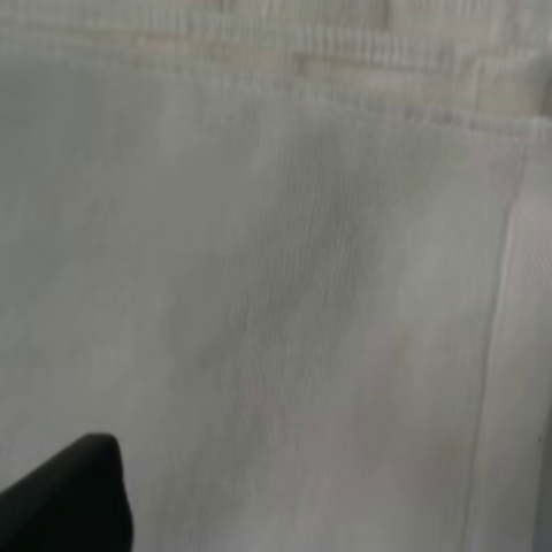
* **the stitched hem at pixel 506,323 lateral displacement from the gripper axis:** Right by 1.5 in.
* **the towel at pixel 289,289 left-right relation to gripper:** Left.
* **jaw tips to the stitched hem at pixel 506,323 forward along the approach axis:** 3.3 in.
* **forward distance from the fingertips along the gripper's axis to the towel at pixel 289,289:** 3.1 in.
